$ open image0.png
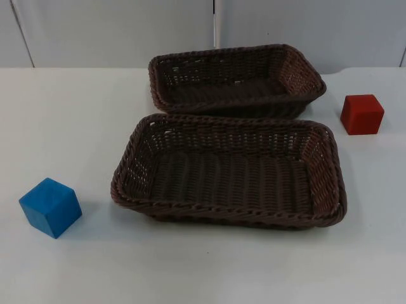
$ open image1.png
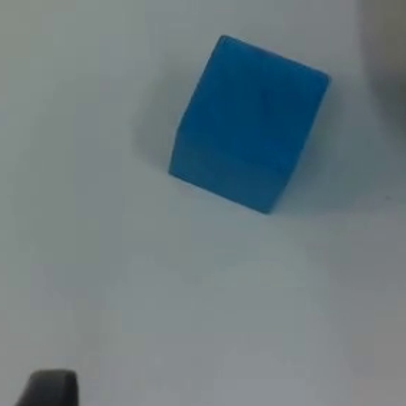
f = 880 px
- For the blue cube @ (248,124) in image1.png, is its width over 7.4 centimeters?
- No.
